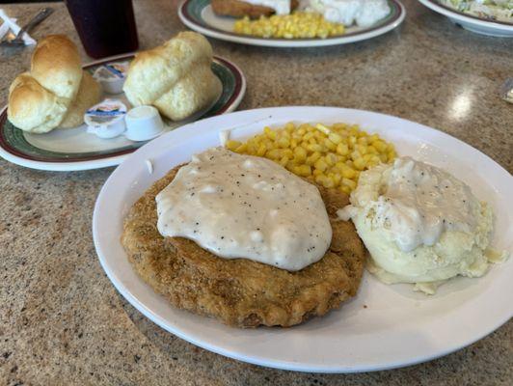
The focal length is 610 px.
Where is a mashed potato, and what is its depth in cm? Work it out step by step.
Position in the image: (419, 225)
Opposite edges: (356, 190), (487, 261)
Size in pixels = sqrt((487 - 356)**2 + (261 - 190)**2) = 149 px
True size ~ 10.1 cm
Distance from the camera = focal length * true size / size in pixels = 610 * 10.1 / 149 = 41.3 cm
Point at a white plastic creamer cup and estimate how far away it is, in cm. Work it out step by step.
Position in the image: (106, 119)
Opposite edges: (88, 126), (125, 110)
Size in pixels = sqrt((125 - 88)**2 + (126 - 110)**2) = 40 px
True size ~ 3.7 cm
Distance from the camera = focal length * true size / size in pixels = 610 * 3.7 / 40 = 56.4 cm
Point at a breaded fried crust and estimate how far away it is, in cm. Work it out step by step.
Position in the image: (243, 277)
Opposite edges: (129, 258), (357, 285)
Size in pixels = sqrt((357 - 129)**2 + (285 - 258)**2) = 230 px
True size ~ 14.8 cm
Distance from the camera = focal length * true size / size in pixels = 610 * 14.8 / 230 = 39.3 cm
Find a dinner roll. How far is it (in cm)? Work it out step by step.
Position in the image: (52, 89)
Opposite edges: (28, 130), (75, 46)
Size in pixels = sqrt((75 - 28)**2 + (130 - 46)**2) = 96 px
True size ~ 8.6 cm
Distance from the camera = focal length * true size / size in pixels = 610 * 8.6 / 96 = 54.6 cm
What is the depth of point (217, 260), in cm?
39.3
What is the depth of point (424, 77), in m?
0.654
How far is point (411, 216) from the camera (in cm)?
39.8
